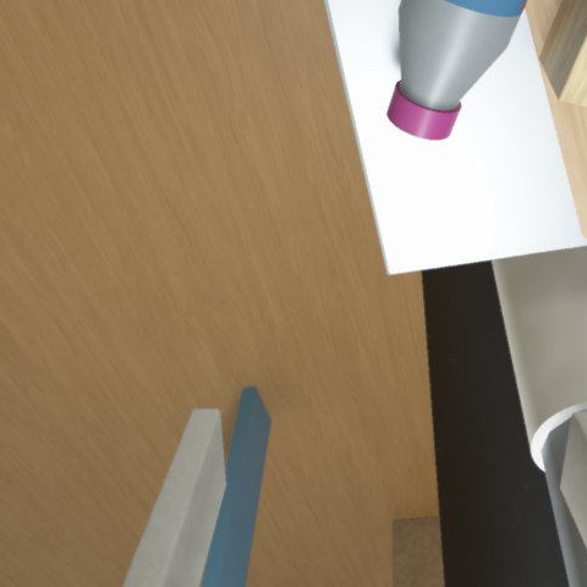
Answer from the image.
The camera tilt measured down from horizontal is 49 degrees.
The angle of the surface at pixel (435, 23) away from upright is 63 degrees.
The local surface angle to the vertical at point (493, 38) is 58 degrees.
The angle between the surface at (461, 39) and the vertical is 90 degrees.
